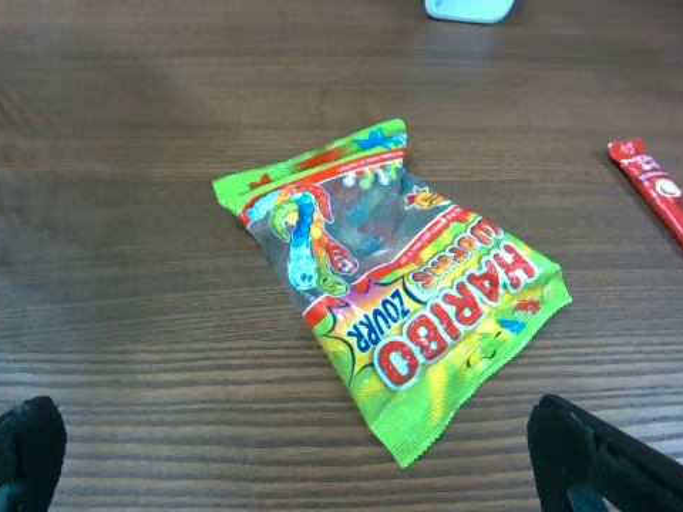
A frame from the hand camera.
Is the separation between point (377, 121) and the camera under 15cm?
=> No.
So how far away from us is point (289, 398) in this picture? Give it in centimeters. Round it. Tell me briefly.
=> Roughly 23cm from the viewpoint.
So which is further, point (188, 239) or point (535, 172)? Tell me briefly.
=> Point (535, 172) is deeper.
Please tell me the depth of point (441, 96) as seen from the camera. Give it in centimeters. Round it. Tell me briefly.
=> Around 40cm.
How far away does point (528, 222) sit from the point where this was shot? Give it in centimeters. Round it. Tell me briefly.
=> About 33cm.
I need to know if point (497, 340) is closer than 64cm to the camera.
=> Yes.
